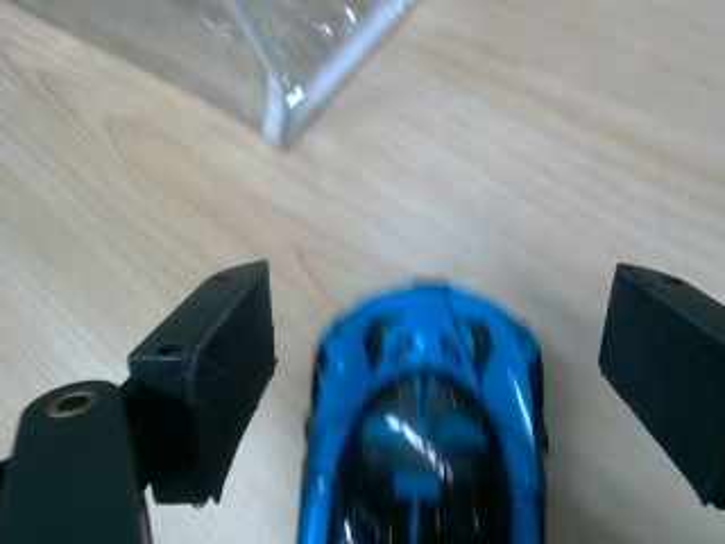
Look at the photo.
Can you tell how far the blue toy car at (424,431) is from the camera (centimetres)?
13.2 cm.
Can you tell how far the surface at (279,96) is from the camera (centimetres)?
23.1 cm.
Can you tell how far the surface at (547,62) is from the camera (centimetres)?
21.5 cm.
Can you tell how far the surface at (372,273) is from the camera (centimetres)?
18.3 cm.
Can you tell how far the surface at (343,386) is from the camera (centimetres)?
14.2 cm.
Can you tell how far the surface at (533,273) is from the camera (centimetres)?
17.2 cm.
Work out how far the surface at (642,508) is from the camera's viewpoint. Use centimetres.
13.6 cm.
